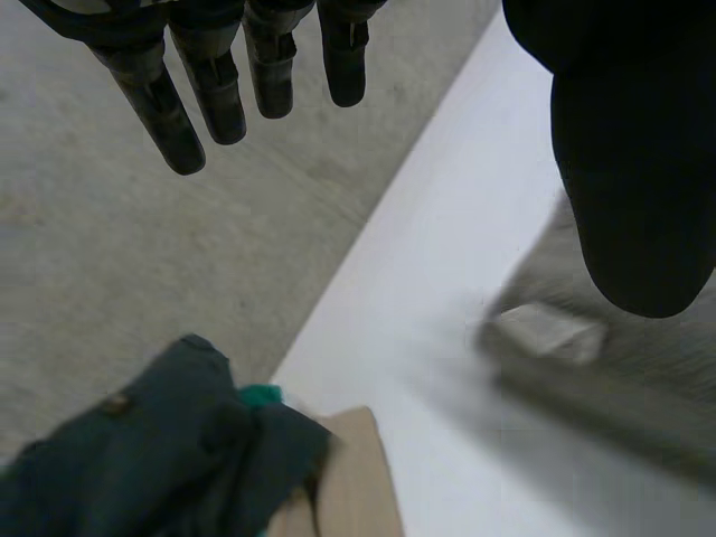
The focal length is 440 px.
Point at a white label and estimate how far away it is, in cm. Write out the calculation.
Position in the image: (548, 332)
Edges: (540, 356), (555, 308)
Size in pixels = sqrt((555 - 540)^2 + (356 - 308)^2) = 50 px
Actual size ≈ 3.0 cm
Distance = focal length * actual size / size in pixels = 440 * 3.0 / 50 = 26.4 cm
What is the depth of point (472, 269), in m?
0.36
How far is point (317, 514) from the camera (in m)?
0.27
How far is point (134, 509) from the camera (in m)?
0.23
